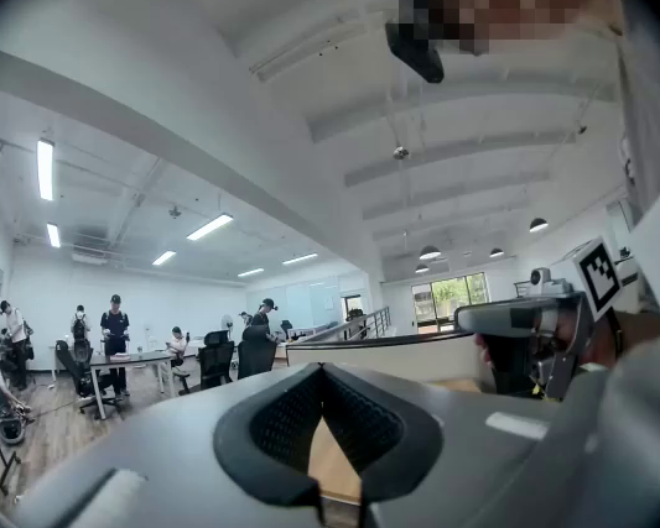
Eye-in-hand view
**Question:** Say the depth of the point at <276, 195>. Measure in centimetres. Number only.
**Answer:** 149.0

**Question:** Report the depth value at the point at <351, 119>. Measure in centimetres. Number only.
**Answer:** 231.4

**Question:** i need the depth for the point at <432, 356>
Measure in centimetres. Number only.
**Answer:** 98.8

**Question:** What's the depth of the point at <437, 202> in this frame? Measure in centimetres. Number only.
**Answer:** 442.8

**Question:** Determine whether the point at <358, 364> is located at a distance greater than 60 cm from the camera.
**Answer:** yes

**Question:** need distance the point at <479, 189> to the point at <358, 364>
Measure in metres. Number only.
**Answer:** 5.315

